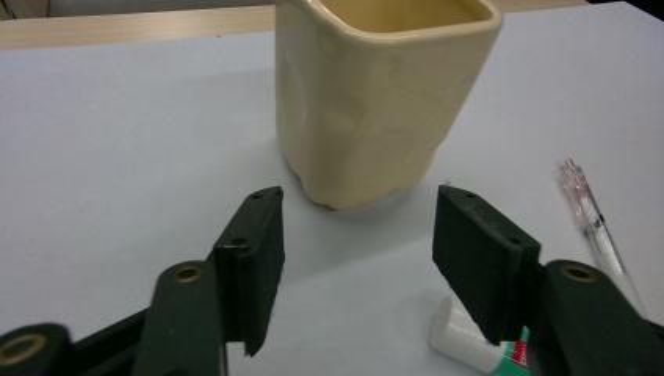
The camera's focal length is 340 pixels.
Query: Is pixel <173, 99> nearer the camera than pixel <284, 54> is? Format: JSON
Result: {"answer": false}
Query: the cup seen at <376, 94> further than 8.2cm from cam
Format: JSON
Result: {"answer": true}
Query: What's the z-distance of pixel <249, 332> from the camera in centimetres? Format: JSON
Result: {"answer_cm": 7}
